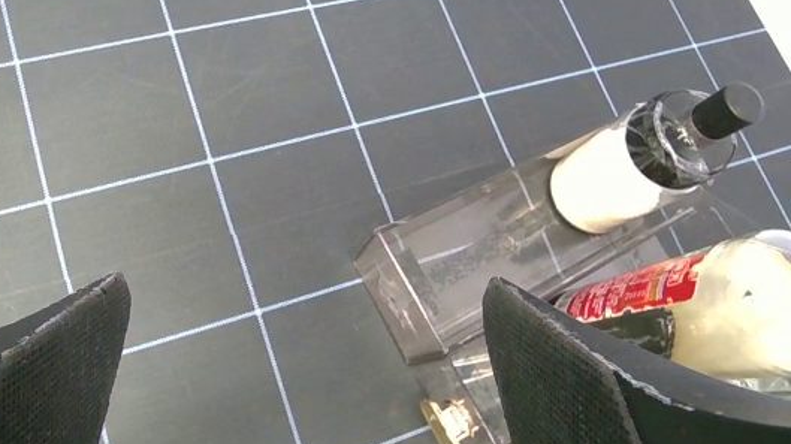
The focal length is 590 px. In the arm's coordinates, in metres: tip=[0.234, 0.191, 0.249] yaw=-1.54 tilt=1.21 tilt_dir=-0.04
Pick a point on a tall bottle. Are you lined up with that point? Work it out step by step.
Tall bottle: at (676, 141)
Where the gripper would land if lowered vertically: (241, 369)
Error right in the picture ≈ 0.234 m
Error up in the picture ≈ 0.122 m
Picture right, in the arm's axes = (cos(yaw), sin(yaw)) = (cos(-1.54), sin(-1.54)) = (0.031, -1.000)
Picture up, in the arm's axes = (-sin(yaw), cos(yaw)) = (1.000, 0.031)
Move = error right × picture right + error up × picture up = 0.234 × (0.031, -1.000) + 0.122 × (1.000, 0.031) = (0.129, -0.230) m
Goal = tip + move = (0.234, 0.191) + (0.129, -0.230) = (0.363, -0.039) m
Distance to move = √(0.129² + (-0.230)²) = 0.264 m
Lined up (within 0.02 m)? 0.264 ≥ 0.02, so no
